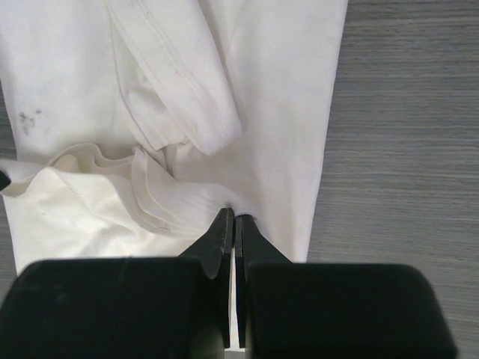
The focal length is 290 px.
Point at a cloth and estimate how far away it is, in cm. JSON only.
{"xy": [202, 97], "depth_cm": 19.0}
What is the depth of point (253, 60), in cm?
18.6
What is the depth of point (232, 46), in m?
0.185
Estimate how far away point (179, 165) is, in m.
0.213
